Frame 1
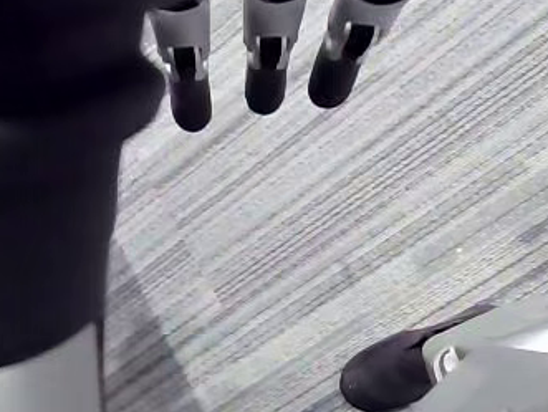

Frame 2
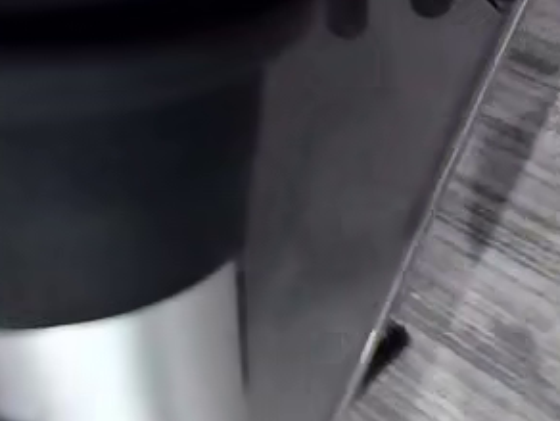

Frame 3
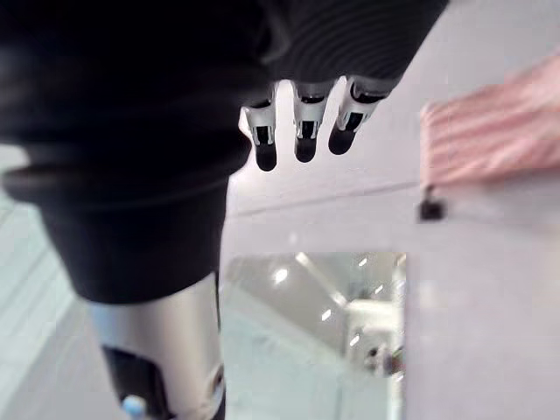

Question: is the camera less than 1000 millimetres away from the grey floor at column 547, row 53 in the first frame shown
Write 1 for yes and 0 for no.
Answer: 1

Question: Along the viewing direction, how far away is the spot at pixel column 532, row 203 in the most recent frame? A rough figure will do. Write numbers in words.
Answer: Five hundred sixty-nine millimetres

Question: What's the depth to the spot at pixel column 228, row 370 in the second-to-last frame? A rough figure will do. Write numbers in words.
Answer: Eighty-six millimetres

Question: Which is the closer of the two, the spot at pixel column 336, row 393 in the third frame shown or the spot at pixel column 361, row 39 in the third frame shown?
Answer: The spot at pixel column 361, row 39 in the third frame shown

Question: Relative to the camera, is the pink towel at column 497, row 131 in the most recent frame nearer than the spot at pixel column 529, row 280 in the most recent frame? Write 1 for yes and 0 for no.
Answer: 0

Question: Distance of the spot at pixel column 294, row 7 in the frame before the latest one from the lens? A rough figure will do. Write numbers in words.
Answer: Sixty-two millimetres

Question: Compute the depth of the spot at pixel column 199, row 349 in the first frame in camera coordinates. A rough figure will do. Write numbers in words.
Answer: Six hundred sixty-eight millimetres

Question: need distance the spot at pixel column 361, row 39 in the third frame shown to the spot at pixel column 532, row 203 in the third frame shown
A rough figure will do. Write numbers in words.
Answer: Seven hundred twenty millimetres

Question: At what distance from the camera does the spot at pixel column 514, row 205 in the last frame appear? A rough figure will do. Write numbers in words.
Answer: Five hundred ninety millimetres

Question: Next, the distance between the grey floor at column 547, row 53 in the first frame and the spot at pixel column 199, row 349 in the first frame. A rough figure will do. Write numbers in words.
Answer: Five hundred fifty-four millimetres

